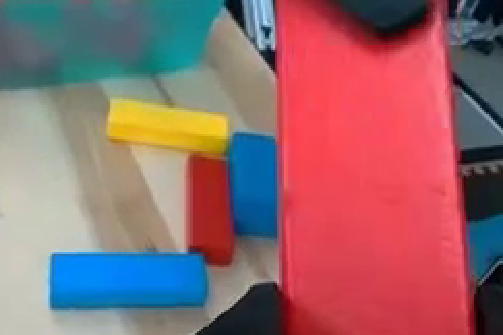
From the camera's view, which side of the blue block near (98, 280) faces away from the yellow block near (191, 131), right or left, so a sideways reach there won't hit the yellow block near (191, 131)? -> left
If the red block near (375, 265) tows the yellow block near (191, 131) behind it, which way is the pair heading in the image, left or right? -> right
Should a planner that only sees the right half of the picture be able to grasp the blue block near (98, 280)? -> no
Which way, left or right, should you tell someone standing behind the camera and facing the same way to turn so the red block near (375, 265) is straight ahead? -> right
